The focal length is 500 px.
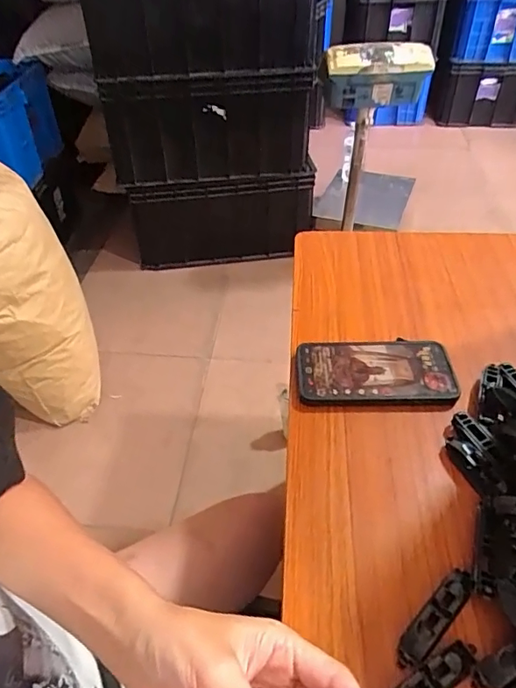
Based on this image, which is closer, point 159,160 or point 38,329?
point 38,329

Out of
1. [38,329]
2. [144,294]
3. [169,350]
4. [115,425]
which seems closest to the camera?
[38,329]

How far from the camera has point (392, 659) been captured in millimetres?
351

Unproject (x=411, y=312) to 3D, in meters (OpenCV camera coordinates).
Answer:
(0.201, -0.042, 0.658)

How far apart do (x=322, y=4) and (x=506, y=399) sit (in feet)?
7.968

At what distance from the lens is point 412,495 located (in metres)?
0.444

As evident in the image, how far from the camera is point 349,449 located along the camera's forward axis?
1.571 feet

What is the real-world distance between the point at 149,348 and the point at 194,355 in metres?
0.146

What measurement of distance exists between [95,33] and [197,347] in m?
0.932

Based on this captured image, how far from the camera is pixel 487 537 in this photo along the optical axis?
399mm

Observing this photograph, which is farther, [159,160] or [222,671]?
[159,160]

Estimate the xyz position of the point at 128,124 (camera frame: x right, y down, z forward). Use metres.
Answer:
(-0.394, -0.665, 1.471)

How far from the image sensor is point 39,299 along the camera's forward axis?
1.142 m

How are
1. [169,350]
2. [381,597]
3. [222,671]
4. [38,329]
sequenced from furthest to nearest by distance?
[169,350]
[38,329]
[381,597]
[222,671]

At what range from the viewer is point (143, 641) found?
258 millimetres

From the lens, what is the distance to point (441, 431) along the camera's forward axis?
1.596 feet

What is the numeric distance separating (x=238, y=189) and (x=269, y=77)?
34.6cm

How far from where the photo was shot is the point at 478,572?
38.5 centimetres

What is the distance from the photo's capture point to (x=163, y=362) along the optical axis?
1.484 metres

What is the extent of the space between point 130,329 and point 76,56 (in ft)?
3.543

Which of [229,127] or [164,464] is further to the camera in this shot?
[229,127]

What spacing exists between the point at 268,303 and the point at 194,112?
61.4cm

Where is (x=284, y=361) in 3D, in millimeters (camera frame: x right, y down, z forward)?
(75, 49, 1433)
